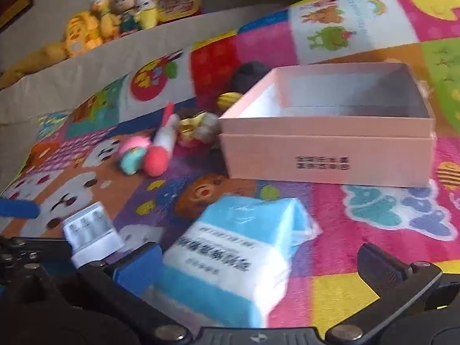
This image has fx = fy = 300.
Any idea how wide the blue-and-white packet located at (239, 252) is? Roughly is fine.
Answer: roughly 7 cm
